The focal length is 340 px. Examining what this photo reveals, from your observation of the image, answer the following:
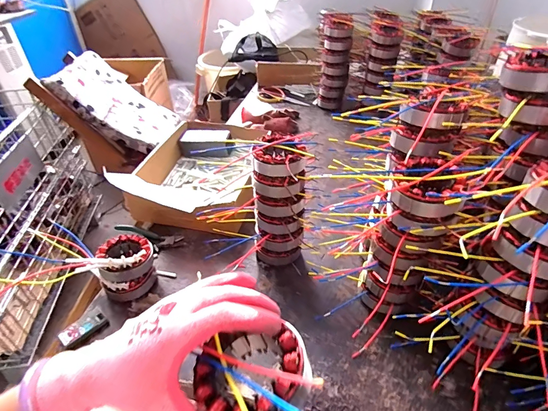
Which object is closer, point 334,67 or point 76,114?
point 334,67

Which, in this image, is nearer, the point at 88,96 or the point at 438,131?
the point at 438,131

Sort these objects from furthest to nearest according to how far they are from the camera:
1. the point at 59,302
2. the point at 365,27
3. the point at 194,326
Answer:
the point at 59,302 → the point at 365,27 → the point at 194,326

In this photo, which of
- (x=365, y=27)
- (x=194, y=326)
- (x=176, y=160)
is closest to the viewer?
(x=194, y=326)

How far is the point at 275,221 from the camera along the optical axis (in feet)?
1.863

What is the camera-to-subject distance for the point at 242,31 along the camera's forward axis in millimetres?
1551

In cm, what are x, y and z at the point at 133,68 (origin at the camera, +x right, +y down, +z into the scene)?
(-73.4, -71.2, 176.6)

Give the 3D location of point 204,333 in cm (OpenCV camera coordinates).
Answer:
(-5.0, 9.2, 24.4)

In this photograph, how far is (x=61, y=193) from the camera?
4.131ft

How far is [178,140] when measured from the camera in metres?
0.860

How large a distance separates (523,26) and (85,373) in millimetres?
1459

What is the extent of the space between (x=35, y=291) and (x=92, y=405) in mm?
1039

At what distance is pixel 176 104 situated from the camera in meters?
1.995

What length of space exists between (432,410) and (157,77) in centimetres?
174.4

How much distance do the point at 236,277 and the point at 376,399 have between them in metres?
0.293

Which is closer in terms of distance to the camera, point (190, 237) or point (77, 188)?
point (190, 237)

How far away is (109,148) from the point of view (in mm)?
1403

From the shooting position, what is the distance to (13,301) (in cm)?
110.1

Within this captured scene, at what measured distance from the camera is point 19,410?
9.93 inches

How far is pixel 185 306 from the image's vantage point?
0.858ft

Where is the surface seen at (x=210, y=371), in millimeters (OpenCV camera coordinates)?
(-49, 128, 262)

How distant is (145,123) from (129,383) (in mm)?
1250

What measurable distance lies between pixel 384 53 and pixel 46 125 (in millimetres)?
1151
